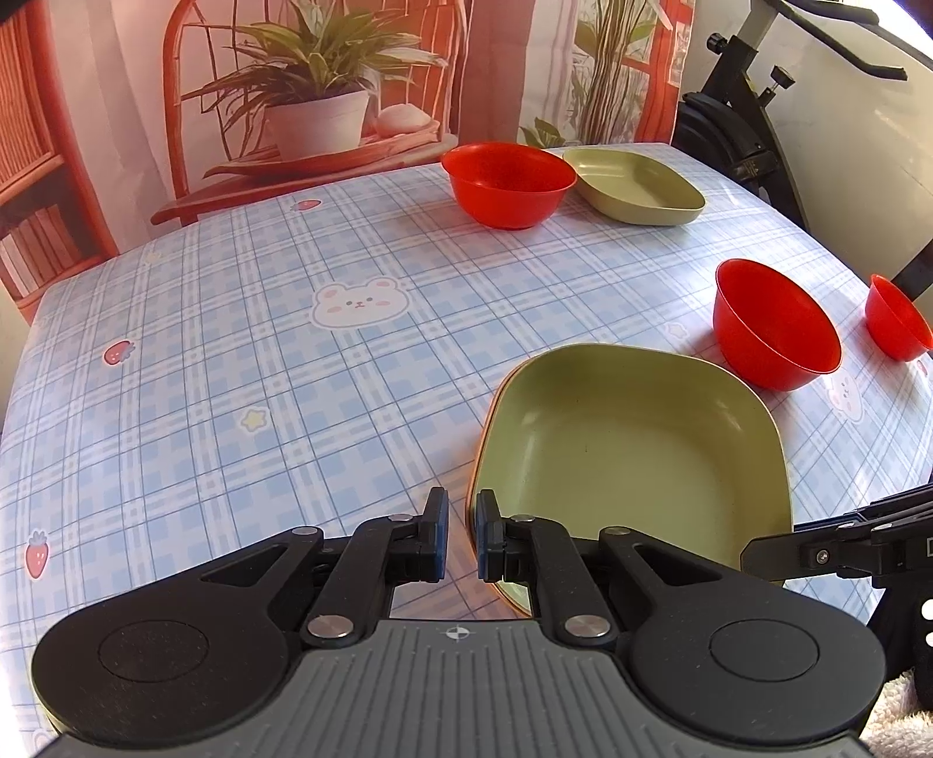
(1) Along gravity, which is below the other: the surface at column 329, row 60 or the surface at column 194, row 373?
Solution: The surface at column 194, row 373.
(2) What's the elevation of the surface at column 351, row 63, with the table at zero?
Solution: Approximately 107 millimeters.
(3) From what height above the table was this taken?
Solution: Approximately 191 millimeters.
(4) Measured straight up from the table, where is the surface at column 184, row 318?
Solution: Approximately 0 millimeters.
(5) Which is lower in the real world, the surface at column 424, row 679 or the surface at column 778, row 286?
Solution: The surface at column 778, row 286.
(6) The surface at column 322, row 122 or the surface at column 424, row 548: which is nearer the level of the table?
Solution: The surface at column 322, row 122.
